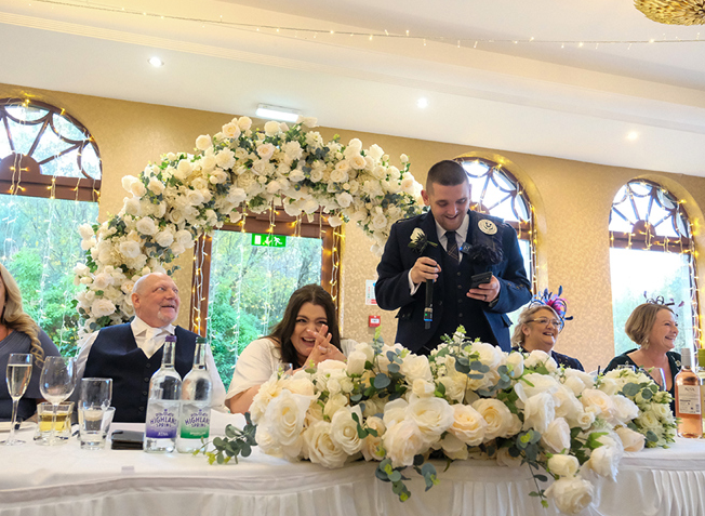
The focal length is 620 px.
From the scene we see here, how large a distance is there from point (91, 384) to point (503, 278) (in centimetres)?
162

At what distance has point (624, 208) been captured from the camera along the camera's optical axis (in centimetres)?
700

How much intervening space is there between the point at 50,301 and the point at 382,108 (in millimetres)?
3255

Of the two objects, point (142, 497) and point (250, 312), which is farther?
point (250, 312)

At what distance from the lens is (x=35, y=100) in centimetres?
525

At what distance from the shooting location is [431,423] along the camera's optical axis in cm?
104

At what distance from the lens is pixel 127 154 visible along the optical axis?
5.31 m

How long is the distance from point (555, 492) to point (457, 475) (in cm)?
19

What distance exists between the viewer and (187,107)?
216 inches

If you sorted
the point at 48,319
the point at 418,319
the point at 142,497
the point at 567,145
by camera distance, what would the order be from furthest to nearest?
the point at 567,145
the point at 48,319
the point at 418,319
the point at 142,497

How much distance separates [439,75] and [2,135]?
369cm

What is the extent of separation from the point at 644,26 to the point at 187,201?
12.0 ft

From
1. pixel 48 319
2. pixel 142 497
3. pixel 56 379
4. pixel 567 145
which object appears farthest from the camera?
pixel 567 145

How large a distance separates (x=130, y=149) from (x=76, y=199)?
0.63m

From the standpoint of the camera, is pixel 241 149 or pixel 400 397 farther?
pixel 241 149

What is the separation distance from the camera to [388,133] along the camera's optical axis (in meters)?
6.04

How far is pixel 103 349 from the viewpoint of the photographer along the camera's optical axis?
282 cm

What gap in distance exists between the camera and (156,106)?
543 cm

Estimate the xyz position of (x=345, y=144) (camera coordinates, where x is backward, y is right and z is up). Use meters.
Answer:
(-5.82, -0.07, 1.07)

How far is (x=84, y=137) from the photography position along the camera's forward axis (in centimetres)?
537

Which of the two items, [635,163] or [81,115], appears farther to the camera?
[635,163]

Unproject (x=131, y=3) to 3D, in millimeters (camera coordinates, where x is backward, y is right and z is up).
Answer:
(-4333, -1554, 1785)

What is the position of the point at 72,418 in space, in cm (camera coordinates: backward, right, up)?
(-157, -71, -41)
